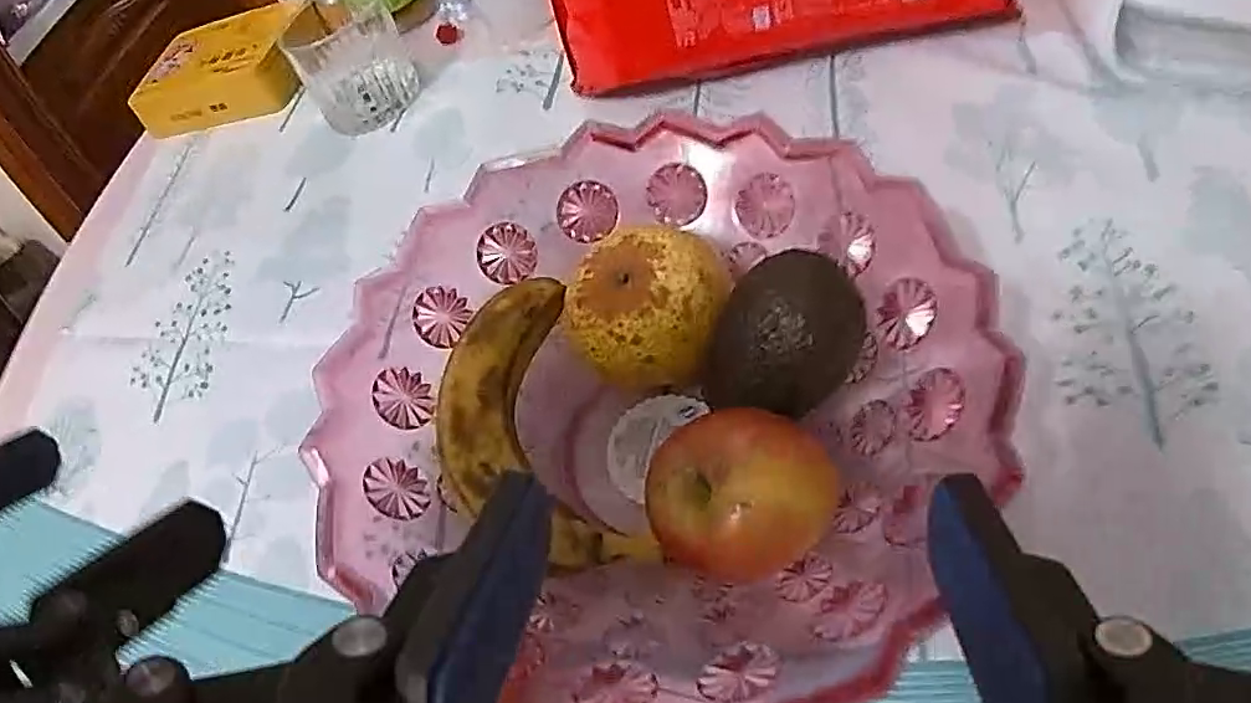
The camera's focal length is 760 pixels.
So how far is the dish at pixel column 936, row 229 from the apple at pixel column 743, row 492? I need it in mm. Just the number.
132
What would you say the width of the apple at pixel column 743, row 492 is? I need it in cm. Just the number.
6.7
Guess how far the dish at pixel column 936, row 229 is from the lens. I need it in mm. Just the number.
299
